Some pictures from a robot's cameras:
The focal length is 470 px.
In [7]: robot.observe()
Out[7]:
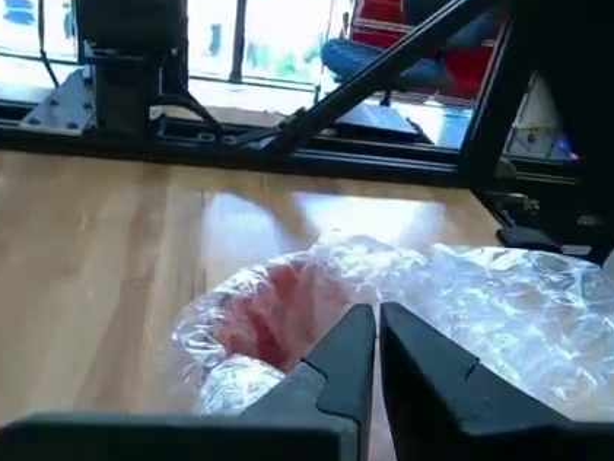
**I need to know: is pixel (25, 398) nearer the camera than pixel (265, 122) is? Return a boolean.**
True

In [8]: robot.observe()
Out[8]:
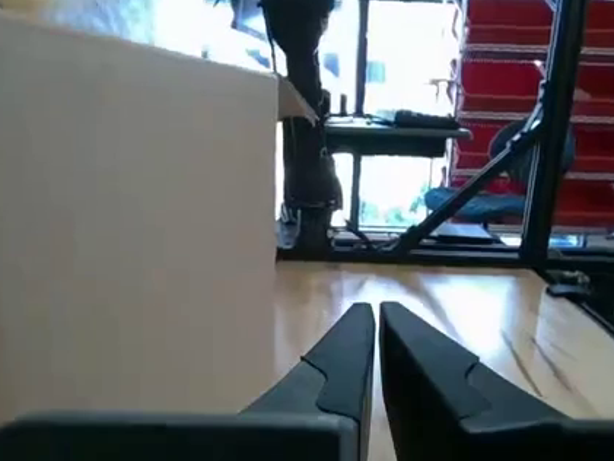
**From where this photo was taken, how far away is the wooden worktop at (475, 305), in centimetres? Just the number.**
59.0

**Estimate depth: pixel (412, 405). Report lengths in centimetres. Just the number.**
7.7

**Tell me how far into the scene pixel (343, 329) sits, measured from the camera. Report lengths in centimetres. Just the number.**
8.9

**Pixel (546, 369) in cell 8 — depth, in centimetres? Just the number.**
44.6

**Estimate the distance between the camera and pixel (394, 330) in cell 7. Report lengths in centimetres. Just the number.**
8.8

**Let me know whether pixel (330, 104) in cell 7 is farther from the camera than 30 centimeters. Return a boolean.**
True

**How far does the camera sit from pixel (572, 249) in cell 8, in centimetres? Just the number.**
75.1

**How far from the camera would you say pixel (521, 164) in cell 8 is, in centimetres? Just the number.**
68.5

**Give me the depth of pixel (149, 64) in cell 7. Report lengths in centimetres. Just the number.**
41.4

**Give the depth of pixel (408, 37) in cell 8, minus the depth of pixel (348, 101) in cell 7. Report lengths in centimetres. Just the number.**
189.8

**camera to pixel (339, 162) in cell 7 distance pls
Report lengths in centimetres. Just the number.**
47.2

